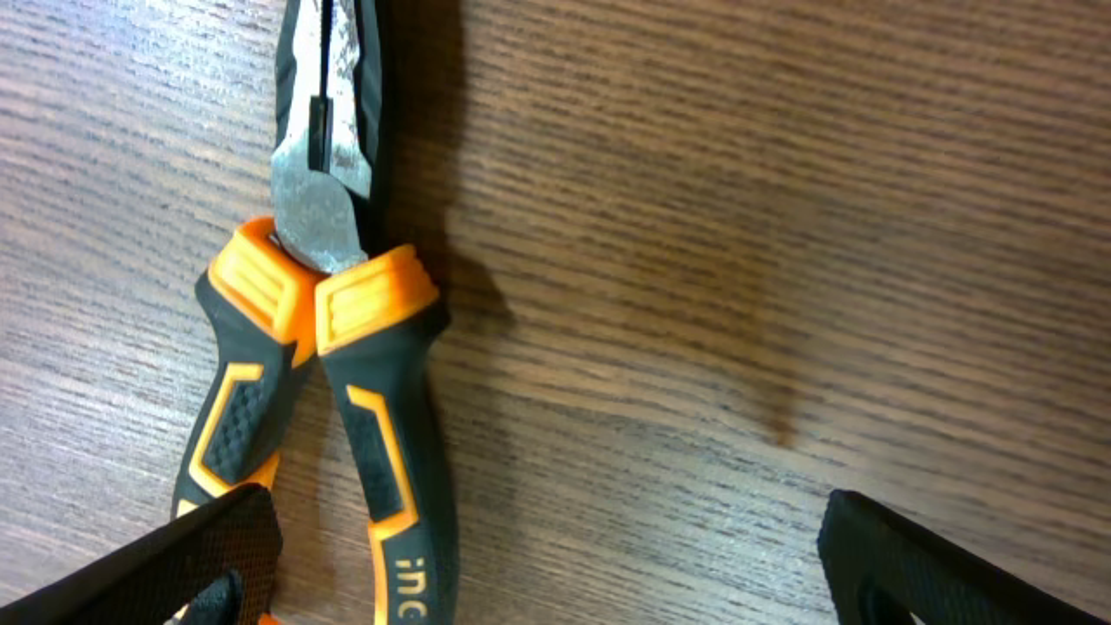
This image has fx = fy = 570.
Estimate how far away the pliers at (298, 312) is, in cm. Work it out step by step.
Actual size: about 4.0 cm
Endpoints: (207, 312), (447, 312)
Size in pixels = 447 - 207 = 240 px
Distance from the camera = focal length * actual size / size in pixels = 570 * 4.0 / 240 = 9.5 cm
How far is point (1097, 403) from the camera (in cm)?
10.1
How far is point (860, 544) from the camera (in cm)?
8.3
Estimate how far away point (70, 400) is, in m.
0.126
